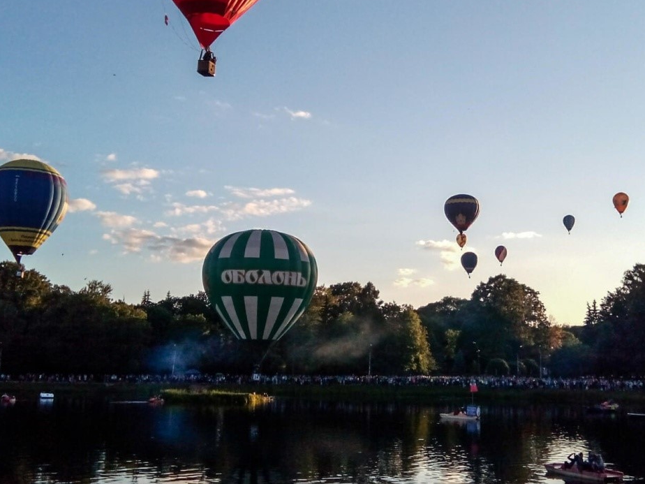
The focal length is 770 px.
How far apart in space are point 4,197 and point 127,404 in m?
34.0

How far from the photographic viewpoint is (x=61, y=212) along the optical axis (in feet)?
148

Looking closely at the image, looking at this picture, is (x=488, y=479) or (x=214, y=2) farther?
(x=488, y=479)

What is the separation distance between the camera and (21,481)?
30.3 meters

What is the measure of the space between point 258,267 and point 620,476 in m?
20.2

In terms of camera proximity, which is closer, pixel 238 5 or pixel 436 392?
pixel 238 5

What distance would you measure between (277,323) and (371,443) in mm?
8756

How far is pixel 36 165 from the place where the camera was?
145 feet

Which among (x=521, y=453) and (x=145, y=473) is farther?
(x=521, y=453)

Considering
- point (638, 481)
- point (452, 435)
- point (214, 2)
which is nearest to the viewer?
point (214, 2)

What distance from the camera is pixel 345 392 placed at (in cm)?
7839

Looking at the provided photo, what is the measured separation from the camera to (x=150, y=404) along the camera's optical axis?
231 ft

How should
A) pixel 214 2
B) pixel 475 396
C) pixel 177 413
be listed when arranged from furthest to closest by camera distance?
pixel 475 396 > pixel 177 413 > pixel 214 2

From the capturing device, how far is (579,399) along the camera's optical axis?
7044 cm

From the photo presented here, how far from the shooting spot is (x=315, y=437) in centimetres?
4497

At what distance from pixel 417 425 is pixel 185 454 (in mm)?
20717

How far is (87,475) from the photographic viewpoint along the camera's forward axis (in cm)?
3200

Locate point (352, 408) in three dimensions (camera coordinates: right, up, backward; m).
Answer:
(2.78, -15.01, -69.59)

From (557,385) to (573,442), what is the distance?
111ft

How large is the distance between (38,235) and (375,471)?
22.7 m

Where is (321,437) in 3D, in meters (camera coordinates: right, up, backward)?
(-0.03, -11.36, -44.91)

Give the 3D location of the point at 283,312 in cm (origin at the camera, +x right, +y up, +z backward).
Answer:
(-203, -370, -4072)

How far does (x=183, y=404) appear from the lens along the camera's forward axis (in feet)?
233
